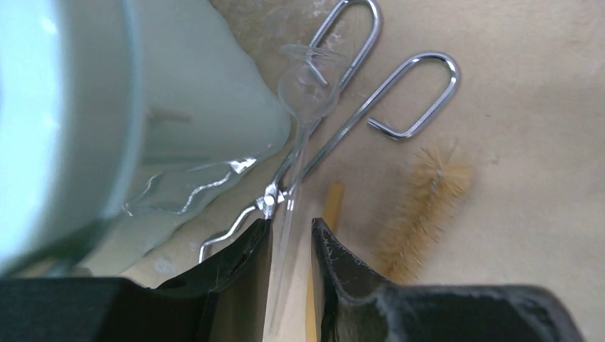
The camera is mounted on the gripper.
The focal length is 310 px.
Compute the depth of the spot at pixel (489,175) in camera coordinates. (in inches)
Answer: 6 in
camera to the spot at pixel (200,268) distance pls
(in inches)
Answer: 3 in
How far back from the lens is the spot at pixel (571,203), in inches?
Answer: 5 in
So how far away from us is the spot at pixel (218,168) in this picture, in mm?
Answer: 172 mm
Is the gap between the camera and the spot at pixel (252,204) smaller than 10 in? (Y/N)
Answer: Y
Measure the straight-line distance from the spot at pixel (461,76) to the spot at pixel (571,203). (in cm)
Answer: 8 cm
